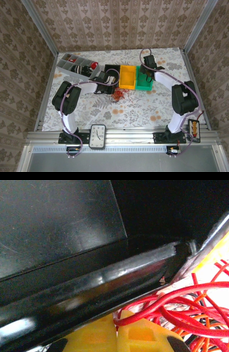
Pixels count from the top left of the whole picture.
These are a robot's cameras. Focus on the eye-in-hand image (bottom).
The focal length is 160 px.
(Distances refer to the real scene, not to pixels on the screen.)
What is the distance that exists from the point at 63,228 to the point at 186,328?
7.4 cm

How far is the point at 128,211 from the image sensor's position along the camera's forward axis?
86 millimetres

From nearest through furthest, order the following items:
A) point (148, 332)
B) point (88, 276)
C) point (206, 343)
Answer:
point (88, 276) → point (148, 332) → point (206, 343)

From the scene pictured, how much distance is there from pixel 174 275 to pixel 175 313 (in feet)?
0.128

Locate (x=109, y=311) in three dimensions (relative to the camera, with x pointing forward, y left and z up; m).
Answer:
(0.061, 0.002, -0.017)

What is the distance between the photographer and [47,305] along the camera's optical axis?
0.042 meters

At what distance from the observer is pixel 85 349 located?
60mm

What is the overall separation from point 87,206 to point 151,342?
7.3cm

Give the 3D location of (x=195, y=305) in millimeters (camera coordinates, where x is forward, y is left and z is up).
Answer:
(98, -50, -24)

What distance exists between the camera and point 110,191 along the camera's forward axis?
91 millimetres

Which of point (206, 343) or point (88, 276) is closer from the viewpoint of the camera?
point (88, 276)

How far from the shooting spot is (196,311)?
10.8 cm

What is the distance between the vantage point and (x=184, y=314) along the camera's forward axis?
0.091 m

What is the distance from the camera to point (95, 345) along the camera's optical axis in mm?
61

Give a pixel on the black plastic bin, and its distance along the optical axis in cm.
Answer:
[56,217], 8.1 cm

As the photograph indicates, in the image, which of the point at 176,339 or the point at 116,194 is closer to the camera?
the point at 176,339

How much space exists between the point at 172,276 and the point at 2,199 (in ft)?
0.277

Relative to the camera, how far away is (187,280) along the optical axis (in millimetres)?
119
